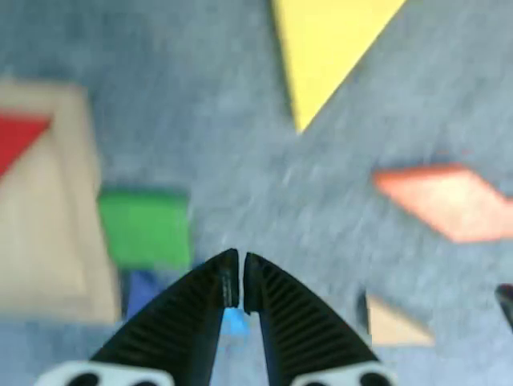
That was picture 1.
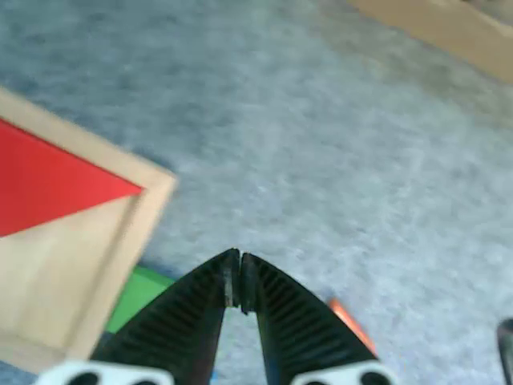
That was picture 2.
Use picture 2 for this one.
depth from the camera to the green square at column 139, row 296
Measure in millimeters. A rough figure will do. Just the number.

172

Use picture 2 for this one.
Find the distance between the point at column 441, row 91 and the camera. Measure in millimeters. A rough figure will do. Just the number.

166

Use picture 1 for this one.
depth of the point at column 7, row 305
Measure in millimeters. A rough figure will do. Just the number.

192

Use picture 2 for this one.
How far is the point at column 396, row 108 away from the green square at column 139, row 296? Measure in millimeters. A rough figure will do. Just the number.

149

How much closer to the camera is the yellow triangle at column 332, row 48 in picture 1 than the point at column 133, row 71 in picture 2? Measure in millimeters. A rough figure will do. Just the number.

35

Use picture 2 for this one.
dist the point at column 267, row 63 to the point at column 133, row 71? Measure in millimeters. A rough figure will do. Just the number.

58

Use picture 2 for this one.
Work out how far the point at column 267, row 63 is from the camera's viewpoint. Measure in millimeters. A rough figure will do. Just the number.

160

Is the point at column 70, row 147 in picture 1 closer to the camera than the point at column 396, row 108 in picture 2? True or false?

true

